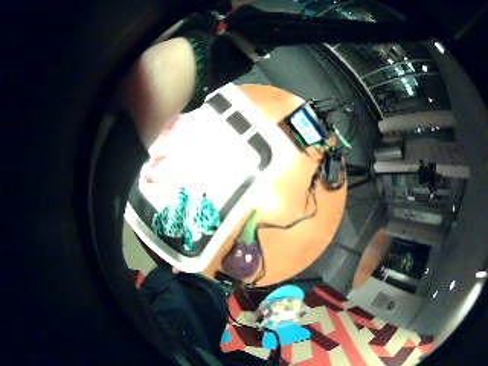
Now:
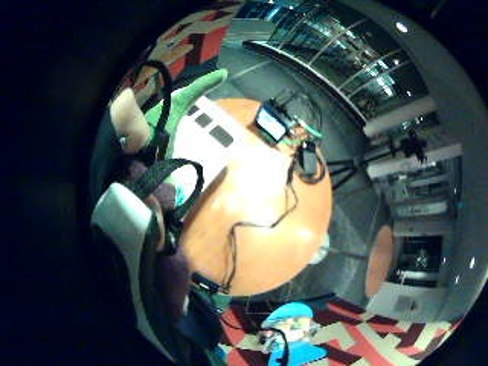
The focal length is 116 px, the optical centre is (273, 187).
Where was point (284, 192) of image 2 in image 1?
[305, 197]
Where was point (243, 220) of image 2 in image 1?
[266, 221]
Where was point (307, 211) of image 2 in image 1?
[322, 215]
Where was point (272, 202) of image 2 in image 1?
[294, 207]
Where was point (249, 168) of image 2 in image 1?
[276, 173]
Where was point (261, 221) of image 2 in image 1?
[281, 222]
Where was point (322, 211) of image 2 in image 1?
[334, 215]
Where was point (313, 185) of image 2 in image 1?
[332, 192]
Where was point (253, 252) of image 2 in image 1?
[273, 251]
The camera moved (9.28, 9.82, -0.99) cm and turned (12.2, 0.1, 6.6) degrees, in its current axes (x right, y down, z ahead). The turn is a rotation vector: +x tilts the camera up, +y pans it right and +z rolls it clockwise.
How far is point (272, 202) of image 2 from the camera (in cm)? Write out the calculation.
Same point in image 1: (294, 207)
Lens distortion: small
With the camera's turn undone = (294, 207) rotated by (-12.2, -0.1, -6.6) degrees = (299, 231)
Parallax in y = 231 − 202 = 29 px
Pixels from centre = 231 − 187 = 44 px
Depth = (focal length × move down − pixels from centre × move ahead) ÷ parallax = (116 × 9.82 − 44 × (-0.99)) ÷ 29 = (1139.12 − (-43.56)) ÷ 29 = 1182.68 ÷ 29 = 40.8 cm
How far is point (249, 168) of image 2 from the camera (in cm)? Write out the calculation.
Same point in image 1: (276, 173)
Lens distortion: small
With the camera's turn undone = (276, 173) rotated by (-12.2, -0.1, -6.6) degrees = (276, 198)
Parallax in y = 198 − 168 = 30 px
Pixels from centre = 198 − 187 = 11 px
Depth = (focal length × move down − pixels from centre × move ahead) ÷ parallax = (116 × 9.82 − 11 × (-0.99)) ÷ 30 = (1139.12 − (-10.89)) ÷ 30 = 1150.01 ÷ 30 = 38.3 cm
